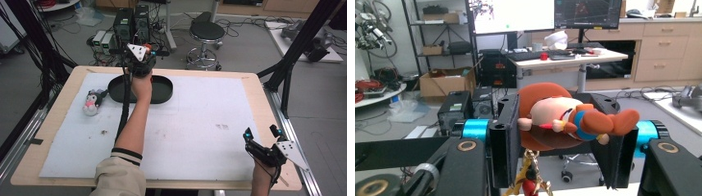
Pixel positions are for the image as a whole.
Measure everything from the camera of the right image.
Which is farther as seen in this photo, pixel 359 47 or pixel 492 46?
pixel 492 46

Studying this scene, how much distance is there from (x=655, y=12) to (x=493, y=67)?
6.996ft

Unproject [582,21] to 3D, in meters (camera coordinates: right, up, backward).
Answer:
(0.424, 0.601, -1.641)

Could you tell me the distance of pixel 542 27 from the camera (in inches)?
60.69

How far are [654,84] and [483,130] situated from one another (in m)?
3.01

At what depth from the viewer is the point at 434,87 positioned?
7.399ft

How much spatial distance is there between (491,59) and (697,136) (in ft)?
7.32

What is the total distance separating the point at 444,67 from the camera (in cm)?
296.2

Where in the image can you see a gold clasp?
[549,188]

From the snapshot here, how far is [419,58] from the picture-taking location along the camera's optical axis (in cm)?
282.1

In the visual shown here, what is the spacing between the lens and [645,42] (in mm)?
2408

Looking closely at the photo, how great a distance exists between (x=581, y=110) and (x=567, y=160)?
54.20 inches

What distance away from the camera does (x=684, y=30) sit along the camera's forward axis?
2.37m

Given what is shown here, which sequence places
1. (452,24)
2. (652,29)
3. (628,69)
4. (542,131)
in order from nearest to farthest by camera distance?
(542,131) → (652,29) → (628,69) → (452,24)

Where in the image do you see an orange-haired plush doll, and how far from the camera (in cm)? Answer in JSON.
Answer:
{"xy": [567, 119], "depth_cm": 9.0}

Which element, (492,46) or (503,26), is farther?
(492,46)

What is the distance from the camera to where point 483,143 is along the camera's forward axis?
73 mm

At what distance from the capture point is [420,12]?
2.71 m

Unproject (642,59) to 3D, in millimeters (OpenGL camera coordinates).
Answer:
(1374, 459, -2486)
